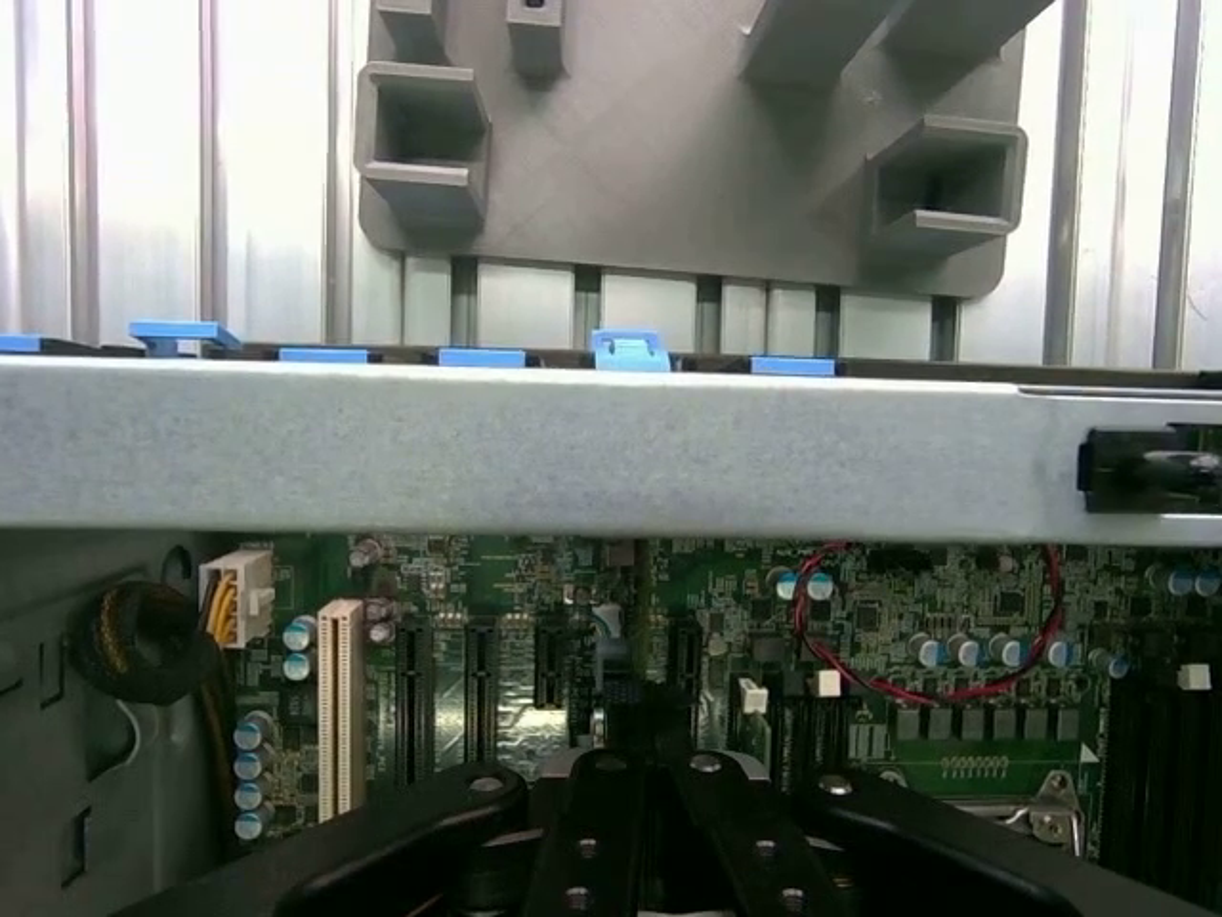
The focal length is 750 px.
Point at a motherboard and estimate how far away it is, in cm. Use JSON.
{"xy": [493, 648], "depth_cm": 22.6}
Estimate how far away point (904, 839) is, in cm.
8.9
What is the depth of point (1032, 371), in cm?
23.6
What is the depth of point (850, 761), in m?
0.236
